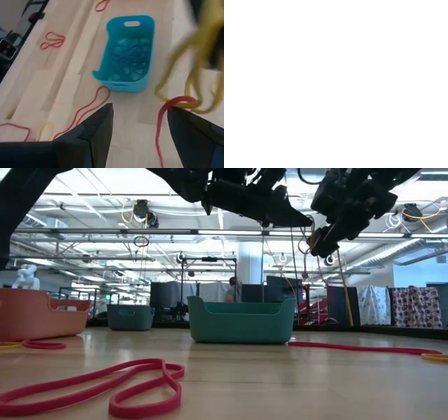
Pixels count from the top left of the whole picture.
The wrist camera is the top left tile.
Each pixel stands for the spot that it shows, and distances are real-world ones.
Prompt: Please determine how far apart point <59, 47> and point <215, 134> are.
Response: It's about 419 millimeters.

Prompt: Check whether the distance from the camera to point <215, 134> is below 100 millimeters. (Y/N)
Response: Y

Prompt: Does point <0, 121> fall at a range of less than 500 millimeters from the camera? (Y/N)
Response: Y

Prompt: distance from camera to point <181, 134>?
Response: Close to 81 millimeters.

